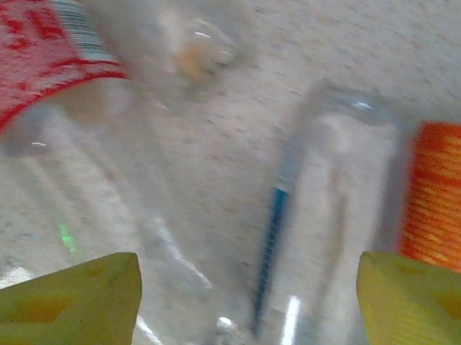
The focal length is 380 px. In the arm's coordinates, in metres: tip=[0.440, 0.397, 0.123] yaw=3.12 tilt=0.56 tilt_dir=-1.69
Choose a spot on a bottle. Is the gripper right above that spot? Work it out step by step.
Bottle: pixel (57, 101)
Going straight down, the gripper lands at: (236, 216)
Error right in the picture ~ -0.068 m
Error up in the picture ~ 0.052 m
Picture right, in the arm's axes = (cos(yaw), sin(yaw)) = (cos(3.12), sin(3.12)) = (-1.000, 0.022)
Picture up, in the arm's axes = (-sin(yaw), cos(yaw)) = (-0.022, -1.000)
Move = error right * picture right + error up * picture up = -0.068 * (-1.000, 0.022) + 0.052 * (-0.022, -1.000) = (0.067, -0.053) m
New position = tip + move = (0.440, 0.397) + (0.067, -0.053) = (0.507, 0.344) m
Length of the move = sqrt(0.067**2 + (-0.053)**2) = 0.085 m
Lined up (within 0.02 m)? 0.085 >= 0.02, so no
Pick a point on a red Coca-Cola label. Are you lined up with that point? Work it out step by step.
Red Coca-Cola label: pixel (32, 46)
Going straight down, the gripper lands at: (236, 216)
Error right in the picture ~ -0.079 m
Error up in the picture ~ 0.073 m
Picture right, in the arm's axes = (cos(yaw), sin(yaw)) = (cos(3.12), sin(3.12)) = (-1.000, 0.022)
Picture up, in the arm's axes = (-sin(yaw), cos(yaw)) = (-0.022, -1.000)
Move = error right * picture right + error up * picture up = -0.079 * (-1.000, 0.022) + 0.073 * (-0.022, -1.000) = (0.077, -0.075) m
New position = tip + move = (0.440, 0.397) + (0.077, -0.075) = (0.517, 0.322) m
Length of the move = sqrt(0.077**2 + (-0.075)**2) = 0.107 m
Lined up (within 0.02 m)? 0.107 >= 0.02, so no
